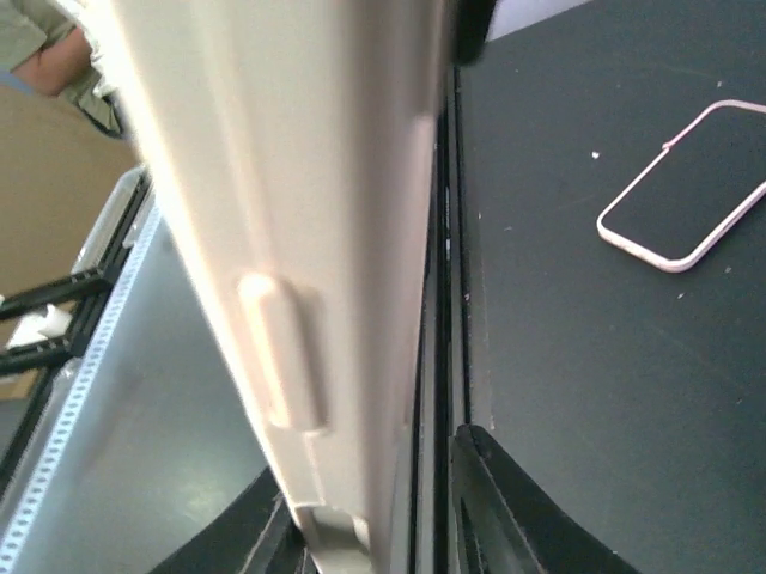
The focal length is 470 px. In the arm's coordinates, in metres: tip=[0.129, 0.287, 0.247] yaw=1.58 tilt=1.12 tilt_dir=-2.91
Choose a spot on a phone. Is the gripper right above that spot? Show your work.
Phone: pixel (698, 188)
Going straight down, the gripper lands at: (560, 564)
Offset right in the image ≈ 0.149 m
Offset up in the image ≈ 0.234 m
Image right, in the arm's axes = (cos(yaw), sin(yaw)) = (cos(1.58), sin(1.58)) = (-0.009, 1.000)
Image up, in the arm's axes = (-sin(yaw), cos(yaw)) = (-1.000, -0.009)
Move = offset right * image right + offset up * image up = 0.149 * (-0.009, 1.000) + 0.234 * (-1.000, -0.009) = (-0.235, 0.147) m
New position = tip + move = (0.129, 0.287) + (-0.235, 0.147) = (-0.106, 0.434) m
Length of the move = sqrt((-0.235)^2 + 0.147^2) = 0.277 m
Lined up (within 0.02 m)? 0.277 >= 0.02, so no
